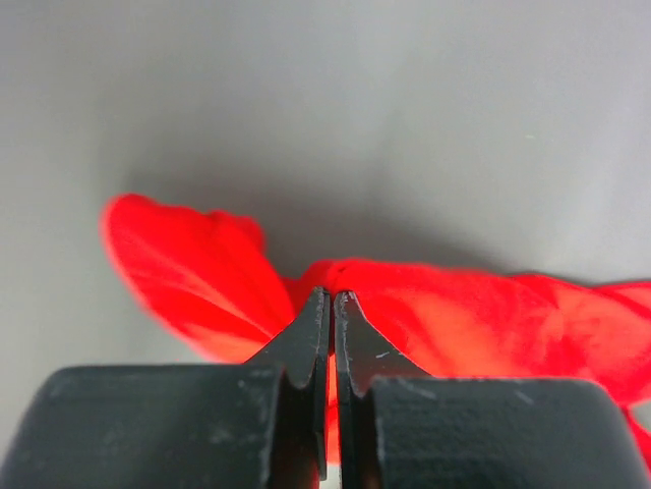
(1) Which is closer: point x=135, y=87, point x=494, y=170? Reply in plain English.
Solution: The nearer one is point x=135, y=87.
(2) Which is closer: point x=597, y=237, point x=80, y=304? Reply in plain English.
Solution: The nearer one is point x=80, y=304.
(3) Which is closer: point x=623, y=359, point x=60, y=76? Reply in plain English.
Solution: The nearer one is point x=60, y=76.
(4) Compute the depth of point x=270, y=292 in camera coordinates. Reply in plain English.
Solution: Point x=270, y=292 sits about 218 millimetres away.
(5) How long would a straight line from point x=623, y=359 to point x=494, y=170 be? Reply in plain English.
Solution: Around 209 millimetres, point to point.
